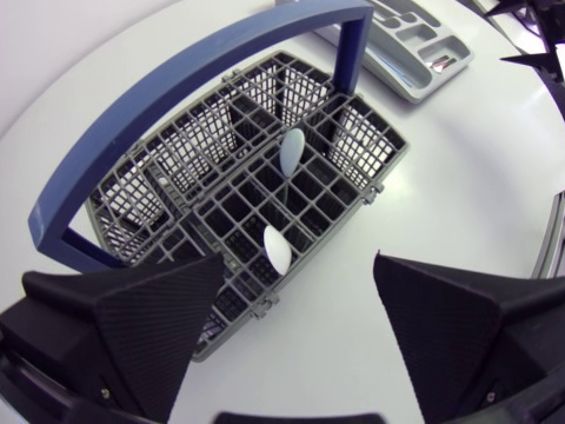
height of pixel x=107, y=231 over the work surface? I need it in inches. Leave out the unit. 4.8
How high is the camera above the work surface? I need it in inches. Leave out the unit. 10.9
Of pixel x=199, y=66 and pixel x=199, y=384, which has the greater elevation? pixel x=199, y=66
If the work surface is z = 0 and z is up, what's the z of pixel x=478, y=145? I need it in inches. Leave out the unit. 0.0
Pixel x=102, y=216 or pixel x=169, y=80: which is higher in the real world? pixel x=169, y=80
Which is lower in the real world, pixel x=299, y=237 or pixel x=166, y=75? pixel x=299, y=237
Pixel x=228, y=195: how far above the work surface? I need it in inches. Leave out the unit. 4.8
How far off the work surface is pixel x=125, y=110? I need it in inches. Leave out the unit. 8.5
